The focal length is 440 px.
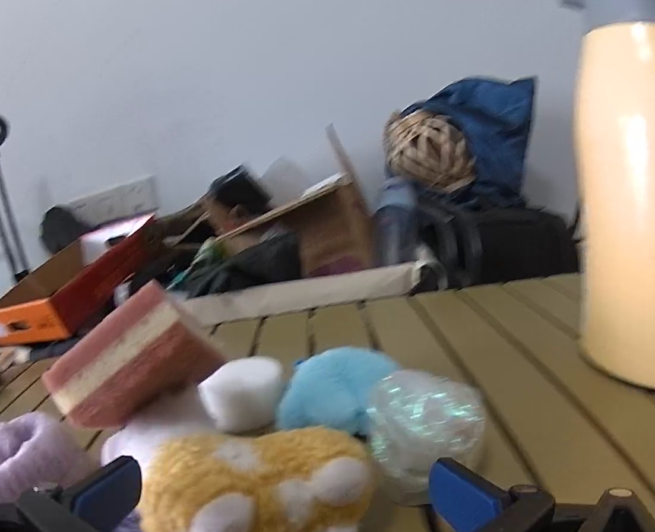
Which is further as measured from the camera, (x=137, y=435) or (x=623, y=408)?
(x=623, y=408)

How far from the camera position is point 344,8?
1.00 meters

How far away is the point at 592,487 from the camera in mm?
176

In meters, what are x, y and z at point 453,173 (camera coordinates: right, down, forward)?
(0.271, -0.207, 0.915)

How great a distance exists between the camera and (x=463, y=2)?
100.5 cm

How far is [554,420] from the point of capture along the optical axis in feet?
0.79

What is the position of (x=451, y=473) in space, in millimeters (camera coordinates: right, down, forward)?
(36, 56, 110)

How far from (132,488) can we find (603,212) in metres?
0.32

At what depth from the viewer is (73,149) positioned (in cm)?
103.5

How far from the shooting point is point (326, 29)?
1.01 metres

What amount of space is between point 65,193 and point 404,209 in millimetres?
908

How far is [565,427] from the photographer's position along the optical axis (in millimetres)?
231

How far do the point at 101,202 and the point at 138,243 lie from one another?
0.39 meters

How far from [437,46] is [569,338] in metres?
0.93

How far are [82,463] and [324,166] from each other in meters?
0.93

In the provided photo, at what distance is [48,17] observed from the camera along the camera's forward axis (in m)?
0.95

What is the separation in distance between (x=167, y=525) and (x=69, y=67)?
1.26 meters

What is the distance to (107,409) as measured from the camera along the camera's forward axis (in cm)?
17.4

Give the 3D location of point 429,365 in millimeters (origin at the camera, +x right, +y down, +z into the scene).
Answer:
(84, 78, 347)

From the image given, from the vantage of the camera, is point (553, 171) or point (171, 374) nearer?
point (171, 374)

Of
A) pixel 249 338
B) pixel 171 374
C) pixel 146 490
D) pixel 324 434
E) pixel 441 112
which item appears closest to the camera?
pixel 146 490

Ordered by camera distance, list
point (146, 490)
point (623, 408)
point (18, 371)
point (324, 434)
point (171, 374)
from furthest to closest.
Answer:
1. point (18, 371)
2. point (623, 408)
3. point (171, 374)
4. point (324, 434)
5. point (146, 490)

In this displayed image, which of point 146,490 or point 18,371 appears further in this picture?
point 18,371
